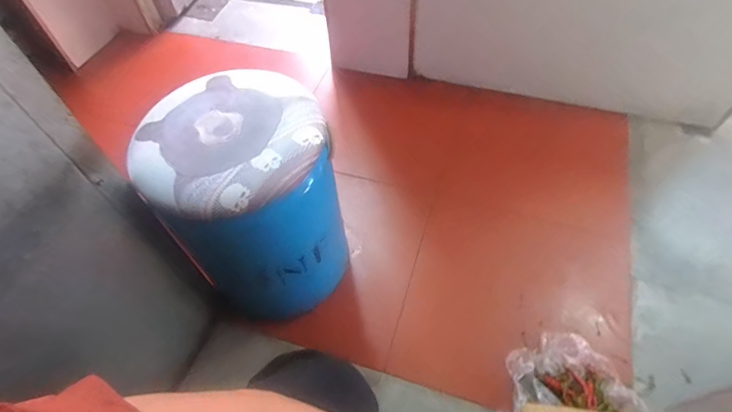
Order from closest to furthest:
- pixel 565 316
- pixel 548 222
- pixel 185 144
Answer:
pixel 185 144
pixel 565 316
pixel 548 222

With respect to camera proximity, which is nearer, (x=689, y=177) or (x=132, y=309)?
(x=132, y=309)

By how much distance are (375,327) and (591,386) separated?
414mm

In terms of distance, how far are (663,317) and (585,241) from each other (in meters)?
0.201

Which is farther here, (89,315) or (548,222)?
(548,222)

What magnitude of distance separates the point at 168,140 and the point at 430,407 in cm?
65.7

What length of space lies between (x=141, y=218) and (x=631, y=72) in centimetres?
118.6

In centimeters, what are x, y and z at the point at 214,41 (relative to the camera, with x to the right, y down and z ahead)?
(-49.0, -53.3, 135.7)

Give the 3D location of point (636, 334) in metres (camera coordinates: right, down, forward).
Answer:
(0.528, 0.251, 0.817)

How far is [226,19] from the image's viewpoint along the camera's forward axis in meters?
1.460

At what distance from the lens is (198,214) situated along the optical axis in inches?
23.10

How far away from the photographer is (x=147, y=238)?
0.668 metres

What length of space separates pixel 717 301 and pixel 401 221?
644mm

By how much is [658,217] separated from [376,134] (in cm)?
69.9

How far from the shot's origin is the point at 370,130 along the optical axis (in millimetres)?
1138

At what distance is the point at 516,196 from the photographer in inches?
39.03

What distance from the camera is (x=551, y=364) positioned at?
79.5 cm

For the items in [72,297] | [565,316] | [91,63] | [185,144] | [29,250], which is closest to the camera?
[29,250]

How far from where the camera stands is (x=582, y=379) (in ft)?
2.554

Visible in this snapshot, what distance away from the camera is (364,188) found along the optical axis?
3.356ft

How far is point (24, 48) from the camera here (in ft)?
4.340

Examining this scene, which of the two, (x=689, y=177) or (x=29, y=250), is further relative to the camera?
(x=689, y=177)

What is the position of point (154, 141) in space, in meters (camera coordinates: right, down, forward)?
(-0.320, -0.098, 0.634)
